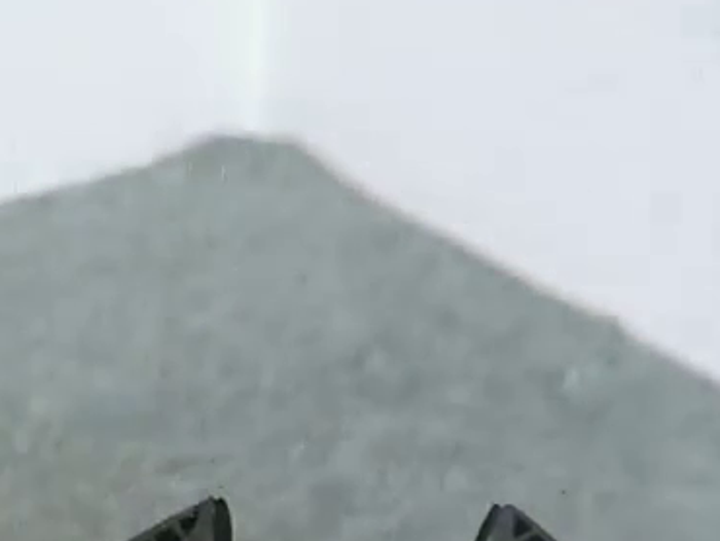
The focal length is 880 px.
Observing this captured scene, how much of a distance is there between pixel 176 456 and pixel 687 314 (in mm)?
235

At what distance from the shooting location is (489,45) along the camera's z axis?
1.467 ft

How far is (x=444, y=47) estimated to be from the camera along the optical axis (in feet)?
1.532

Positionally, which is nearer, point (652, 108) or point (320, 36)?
point (652, 108)

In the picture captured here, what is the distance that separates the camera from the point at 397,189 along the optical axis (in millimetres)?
518

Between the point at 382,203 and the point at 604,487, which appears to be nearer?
the point at 604,487

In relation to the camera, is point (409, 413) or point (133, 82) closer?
point (409, 413)

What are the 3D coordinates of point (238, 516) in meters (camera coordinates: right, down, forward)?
(-0.043, 0.089, 0.310)

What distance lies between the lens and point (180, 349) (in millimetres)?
379

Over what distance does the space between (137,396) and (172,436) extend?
28 mm

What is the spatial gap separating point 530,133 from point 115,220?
212 millimetres

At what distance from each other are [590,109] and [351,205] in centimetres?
13.6

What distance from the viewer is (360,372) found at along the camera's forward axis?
1.249 feet

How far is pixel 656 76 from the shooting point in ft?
1.279

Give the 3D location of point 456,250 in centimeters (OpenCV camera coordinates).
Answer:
(5.0, -1.0, 47.0)

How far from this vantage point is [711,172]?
0.386 metres

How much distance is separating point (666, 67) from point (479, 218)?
4.99 inches

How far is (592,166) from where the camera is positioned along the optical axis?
42.5 centimetres

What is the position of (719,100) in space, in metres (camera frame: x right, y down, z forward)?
(0.140, -0.066, 0.373)

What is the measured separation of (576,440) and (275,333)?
135mm

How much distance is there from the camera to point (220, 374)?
36.9 centimetres
